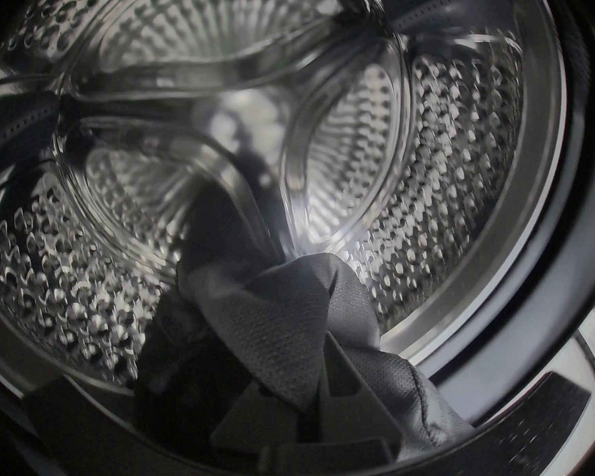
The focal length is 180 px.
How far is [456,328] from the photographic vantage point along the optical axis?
102mm

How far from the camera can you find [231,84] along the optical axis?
0.467 ft

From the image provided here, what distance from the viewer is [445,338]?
0.341ft

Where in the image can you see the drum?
(386,144)

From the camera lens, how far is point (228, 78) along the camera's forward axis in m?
0.14

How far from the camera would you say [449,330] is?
105 millimetres

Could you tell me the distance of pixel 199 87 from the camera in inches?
5.26
